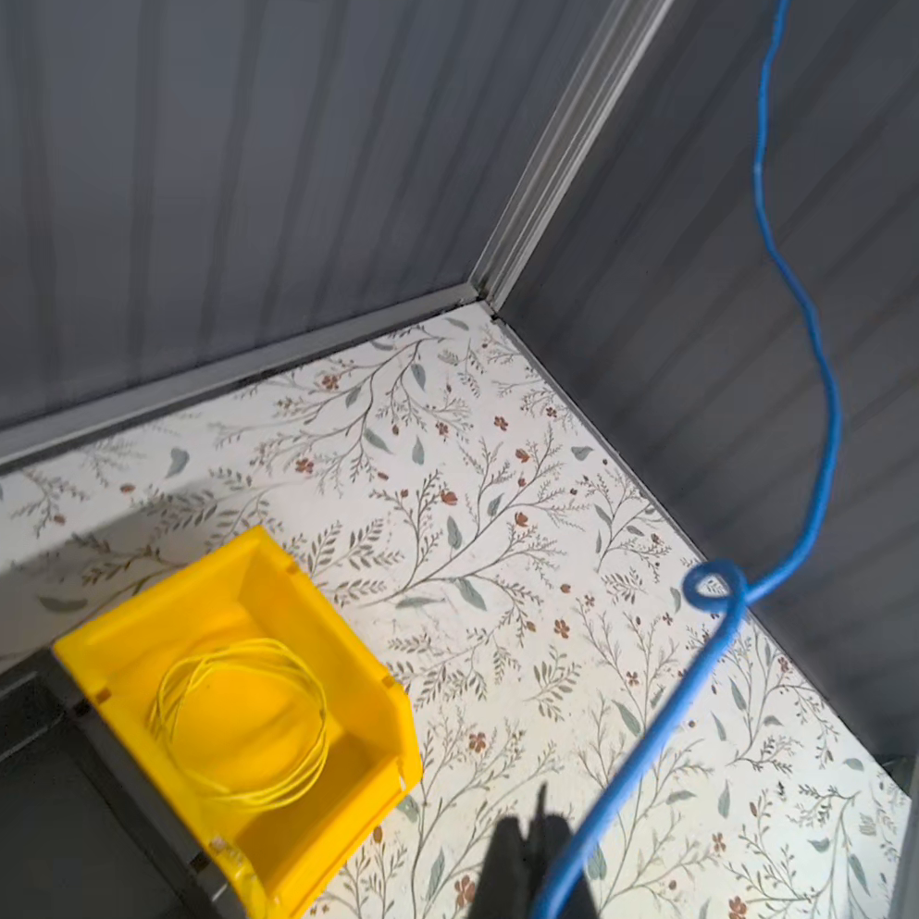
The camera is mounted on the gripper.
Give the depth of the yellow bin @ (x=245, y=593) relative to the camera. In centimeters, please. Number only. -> 41.8
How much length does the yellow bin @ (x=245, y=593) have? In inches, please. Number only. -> 7.1
